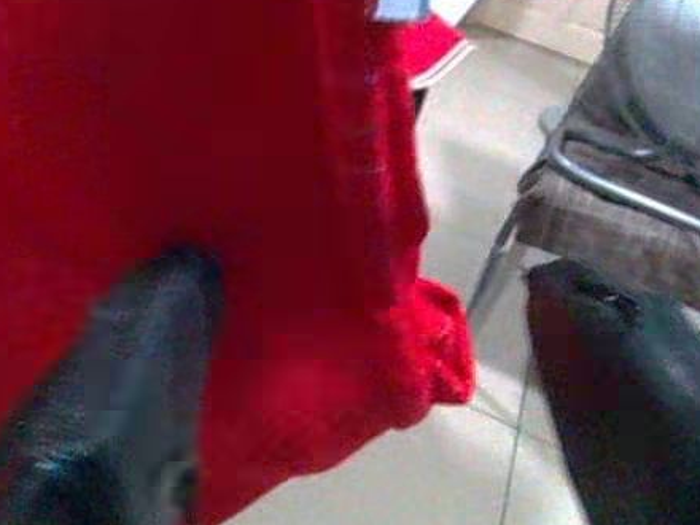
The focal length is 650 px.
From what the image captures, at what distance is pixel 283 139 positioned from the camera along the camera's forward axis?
3.54 inches

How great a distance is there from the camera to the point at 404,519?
2.806 ft

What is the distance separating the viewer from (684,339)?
0.07m

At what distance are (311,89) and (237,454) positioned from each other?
0.07 meters

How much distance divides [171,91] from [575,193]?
87.3cm

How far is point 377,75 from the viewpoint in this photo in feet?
0.28

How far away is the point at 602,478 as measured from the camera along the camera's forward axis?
0.08 meters

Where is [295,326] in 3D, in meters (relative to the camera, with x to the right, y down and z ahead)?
(-0.009, 0.011, 0.110)

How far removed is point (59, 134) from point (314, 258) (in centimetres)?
4.1

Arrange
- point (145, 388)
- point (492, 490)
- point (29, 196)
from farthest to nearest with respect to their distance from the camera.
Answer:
1. point (492, 490)
2. point (29, 196)
3. point (145, 388)

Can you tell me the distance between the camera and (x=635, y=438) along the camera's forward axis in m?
0.07

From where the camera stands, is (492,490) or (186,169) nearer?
(186,169)

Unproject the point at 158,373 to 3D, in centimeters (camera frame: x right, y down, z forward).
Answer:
(-2.1, 1.2, 7.0)

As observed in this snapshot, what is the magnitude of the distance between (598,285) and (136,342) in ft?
0.19

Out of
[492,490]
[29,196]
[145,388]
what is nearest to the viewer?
[145,388]

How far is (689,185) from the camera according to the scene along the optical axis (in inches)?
35.70

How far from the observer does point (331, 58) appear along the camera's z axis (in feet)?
0.27

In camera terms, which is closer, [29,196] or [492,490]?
[29,196]

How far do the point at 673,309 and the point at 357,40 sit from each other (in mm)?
51

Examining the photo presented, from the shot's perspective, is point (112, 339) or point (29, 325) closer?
point (112, 339)

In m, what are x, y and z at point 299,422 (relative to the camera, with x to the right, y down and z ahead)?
(-0.009, 0.028, 0.116)

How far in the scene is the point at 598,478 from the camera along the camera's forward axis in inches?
3.17
